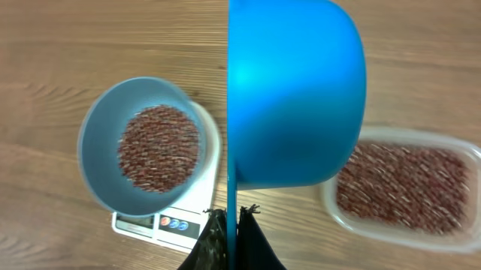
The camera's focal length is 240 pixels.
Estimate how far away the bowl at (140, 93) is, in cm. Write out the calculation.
Actual span ≈ 16.2 cm
Edge pixels: (109, 89), (171, 203)
Span in the image = sqrt((171 - 109)^2 + (203 - 89)^2) = 130 px
Distance = focal length * actual span / span in the image = 240 * 16.2 / 130 = 29.9 cm
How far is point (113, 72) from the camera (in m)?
0.43
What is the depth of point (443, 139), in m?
0.25
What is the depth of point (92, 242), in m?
0.40
